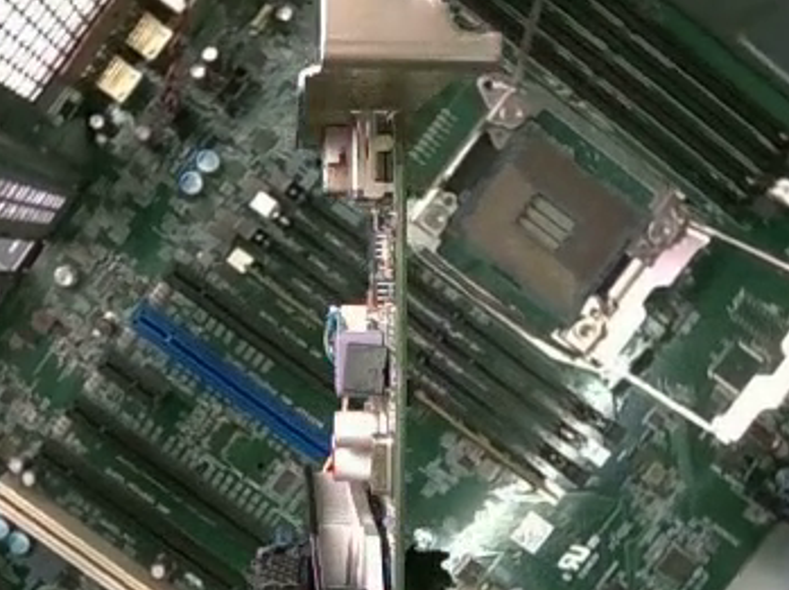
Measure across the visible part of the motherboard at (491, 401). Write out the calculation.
Real size ≈ 30.1 cm
Opposite edges: (58, 96), (734, 573)
Size in pixels = sqrt((734 - 58)^2 + (573 - 96)^2) = 827 px
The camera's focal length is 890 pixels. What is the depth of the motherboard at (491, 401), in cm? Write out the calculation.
Depth = focal length * real size / size in pixels = 890 * 30.1 / 827 = 32.4 cm
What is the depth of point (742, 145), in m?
0.32
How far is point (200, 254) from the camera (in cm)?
32.2
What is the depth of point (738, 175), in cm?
31.9
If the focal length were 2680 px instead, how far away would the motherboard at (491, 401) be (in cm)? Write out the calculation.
Depth = focal length * real size / size in pixels = 2680 * 30.1 / 827 = 97.5 cm
